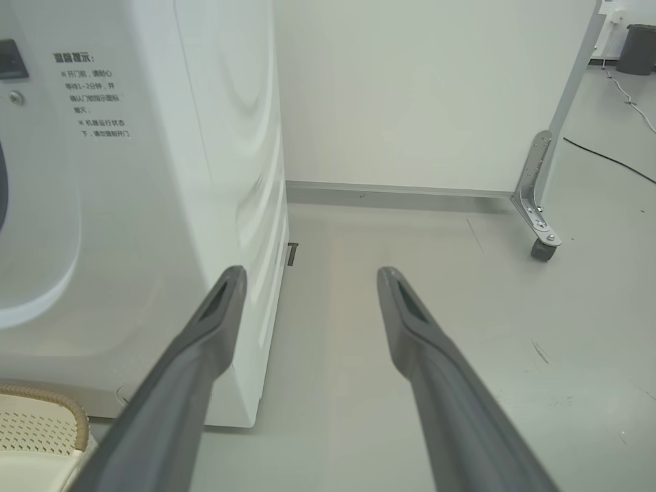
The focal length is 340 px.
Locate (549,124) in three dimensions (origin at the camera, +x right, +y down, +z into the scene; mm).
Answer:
(450, -249, 714)

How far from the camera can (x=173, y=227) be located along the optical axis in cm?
21.5

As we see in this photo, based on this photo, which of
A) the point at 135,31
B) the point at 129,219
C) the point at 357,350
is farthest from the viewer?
the point at 357,350

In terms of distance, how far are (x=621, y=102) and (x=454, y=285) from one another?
5.438 ft

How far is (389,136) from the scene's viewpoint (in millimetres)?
742

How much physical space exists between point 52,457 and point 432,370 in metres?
0.520

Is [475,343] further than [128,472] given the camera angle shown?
Yes

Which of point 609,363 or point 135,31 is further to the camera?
point 609,363

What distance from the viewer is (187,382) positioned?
0.217 feet

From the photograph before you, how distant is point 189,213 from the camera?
213mm

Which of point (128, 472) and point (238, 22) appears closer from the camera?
point (128, 472)

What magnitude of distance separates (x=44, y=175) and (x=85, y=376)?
242 millimetres

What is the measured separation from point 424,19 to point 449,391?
0.696 meters

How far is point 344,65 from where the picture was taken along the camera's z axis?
0.651 m

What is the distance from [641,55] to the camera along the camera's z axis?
84.93 inches

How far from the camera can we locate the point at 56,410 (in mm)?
327

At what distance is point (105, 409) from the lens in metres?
0.388

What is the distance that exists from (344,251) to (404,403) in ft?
1.137

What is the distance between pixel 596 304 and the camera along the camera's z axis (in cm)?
65.2

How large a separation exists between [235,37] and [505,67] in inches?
22.03

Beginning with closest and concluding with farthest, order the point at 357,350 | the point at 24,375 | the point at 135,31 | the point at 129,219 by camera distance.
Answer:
the point at 135,31 < the point at 129,219 < the point at 24,375 < the point at 357,350

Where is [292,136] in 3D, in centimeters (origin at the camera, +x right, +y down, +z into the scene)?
(-8.0, -24.6, 74.7)

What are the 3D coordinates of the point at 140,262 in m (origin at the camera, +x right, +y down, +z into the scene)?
(-0.137, 0.012, 0.235)
